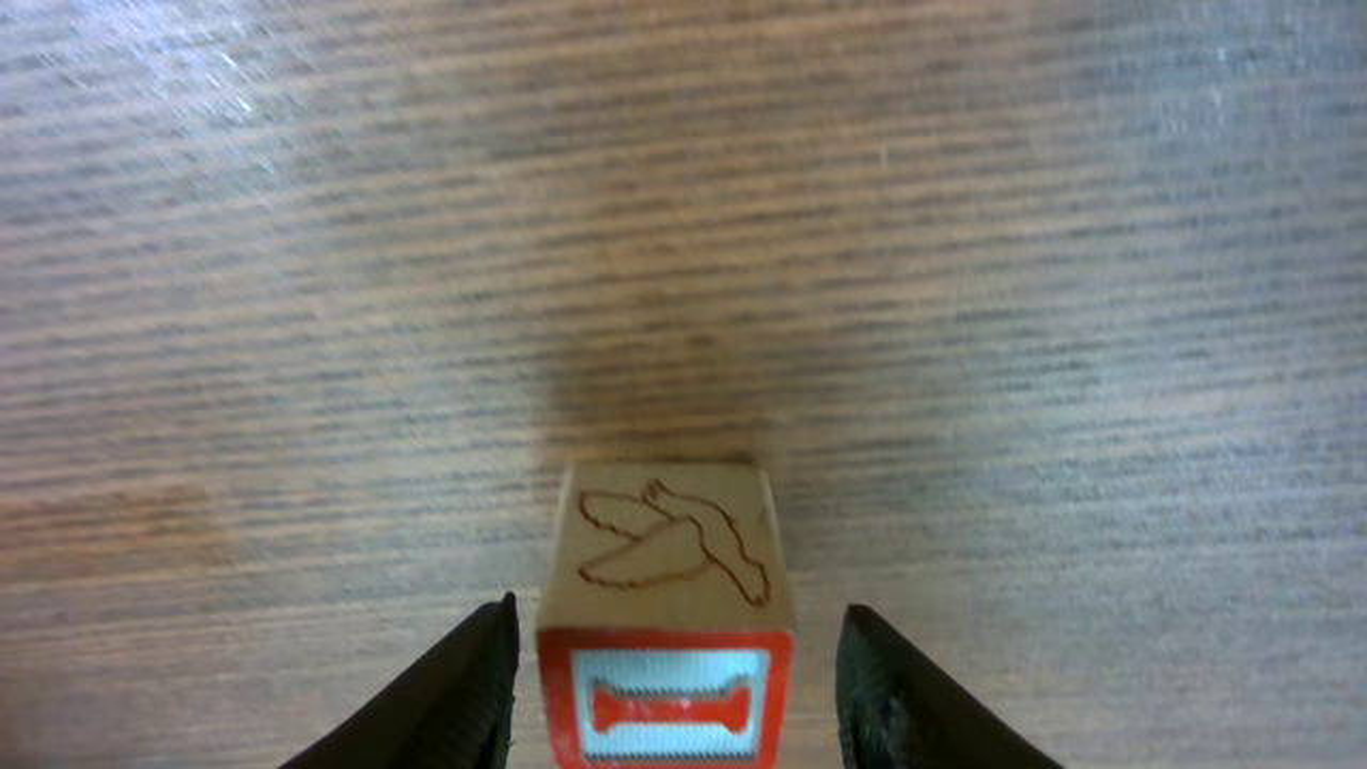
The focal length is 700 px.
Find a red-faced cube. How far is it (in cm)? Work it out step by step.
Position in the image: (667, 609)
Endpoints: (541, 616), (789, 616)
Size in pixels = 789 - 541 = 248 px
True size ≈ 2.8 cm
Distance from the camera = focal length * true size / size in pixels = 700 * 2.8 / 248 = 7.9 cm
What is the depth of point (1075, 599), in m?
0.118
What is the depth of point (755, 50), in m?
0.073
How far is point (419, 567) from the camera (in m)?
0.111
